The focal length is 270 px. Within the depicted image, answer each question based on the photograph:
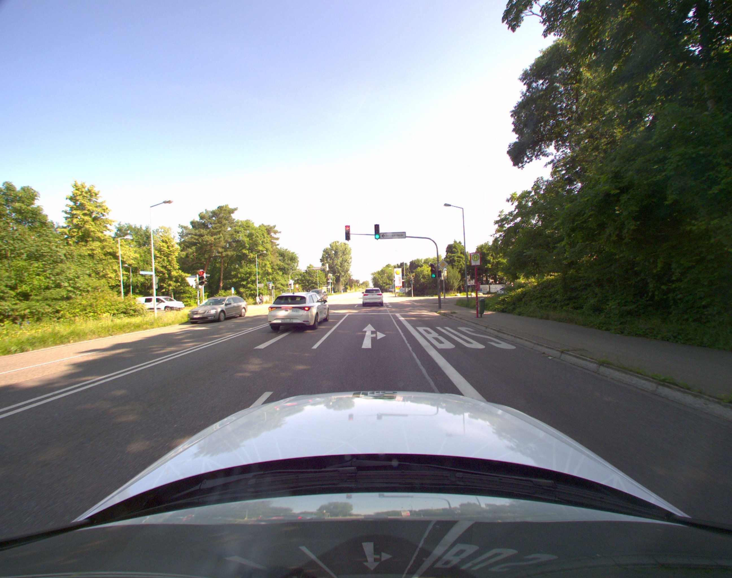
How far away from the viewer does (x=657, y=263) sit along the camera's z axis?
7397 mm

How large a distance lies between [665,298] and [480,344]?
7137mm

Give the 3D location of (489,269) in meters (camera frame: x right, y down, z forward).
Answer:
(19.41, -2.94, 45.06)

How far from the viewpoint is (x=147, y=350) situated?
742cm

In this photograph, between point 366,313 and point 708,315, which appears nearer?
point 708,315

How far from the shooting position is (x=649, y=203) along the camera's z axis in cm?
786

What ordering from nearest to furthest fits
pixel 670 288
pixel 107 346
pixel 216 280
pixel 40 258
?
pixel 670 288, pixel 107 346, pixel 40 258, pixel 216 280

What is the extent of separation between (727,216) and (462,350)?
6.19 m

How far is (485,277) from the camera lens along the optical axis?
47452mm

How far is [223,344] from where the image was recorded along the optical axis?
7.89 metres

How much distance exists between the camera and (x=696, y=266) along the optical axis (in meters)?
6.53

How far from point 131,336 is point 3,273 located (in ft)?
26.6

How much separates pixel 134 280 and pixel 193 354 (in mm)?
48988

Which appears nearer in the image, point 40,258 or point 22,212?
point 40,258

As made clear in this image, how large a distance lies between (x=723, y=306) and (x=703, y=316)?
80 cm

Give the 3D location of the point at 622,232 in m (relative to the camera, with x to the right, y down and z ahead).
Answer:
(5.95, -1.27, 6.49)

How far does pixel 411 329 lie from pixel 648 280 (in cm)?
742

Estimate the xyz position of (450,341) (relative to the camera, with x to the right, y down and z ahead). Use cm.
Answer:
(226, 153, 782)

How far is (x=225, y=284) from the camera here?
53.2 metres

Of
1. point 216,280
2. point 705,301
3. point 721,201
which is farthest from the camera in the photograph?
point 216,280

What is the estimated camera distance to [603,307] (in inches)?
387

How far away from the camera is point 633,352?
18.5 ft

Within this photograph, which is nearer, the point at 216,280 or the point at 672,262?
the point at 672,262
